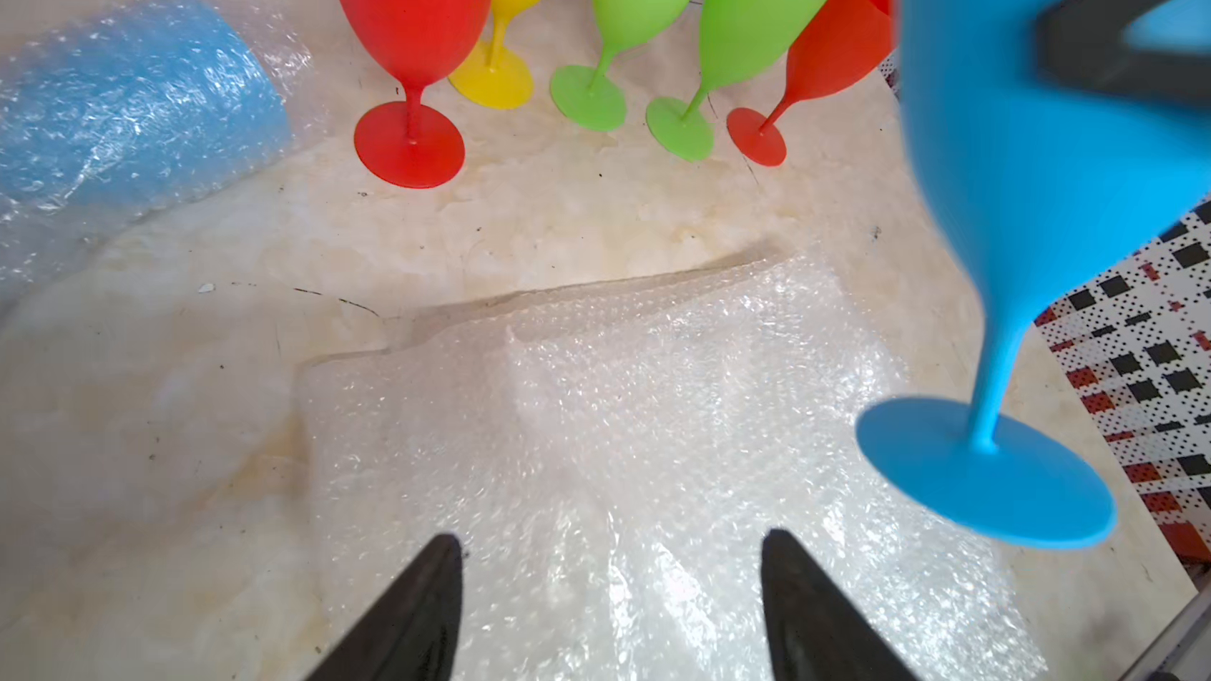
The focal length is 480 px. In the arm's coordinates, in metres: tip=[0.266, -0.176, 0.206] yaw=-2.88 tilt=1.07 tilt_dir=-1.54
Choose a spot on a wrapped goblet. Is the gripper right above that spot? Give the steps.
Wrapped goblet: at (116, 98)
Where the gripper would land: (467, 586)
Error right in the picture ≈ -0.191 m
Error up in the picture ≈ 0.173 m
Picture right, in the arm's axes = (cos(yaw), sin(yaw)) = (cos(-2.88), sin(-2.88)) = (-0.966, -0.259)
Picture up, in the arm's axes = (-sin(yaw), cos(yaw)) = (0.259, -0.966)
Move = error right × picture right + error up × picture up = -0.191 × (-0.966, -0.259) + 0.173 × (0.259, -0.966) = (0.229, -0.118) m
Goal = tip + move = (0.266, -0.176) + (0.229, -0.118) = (0.495, -0.294) m
Distance to move = √(0.229² + (-0.118)²) = 0.258 m
Lined up (within 0.02 m)? 0.258 ≥ 0.02, so no
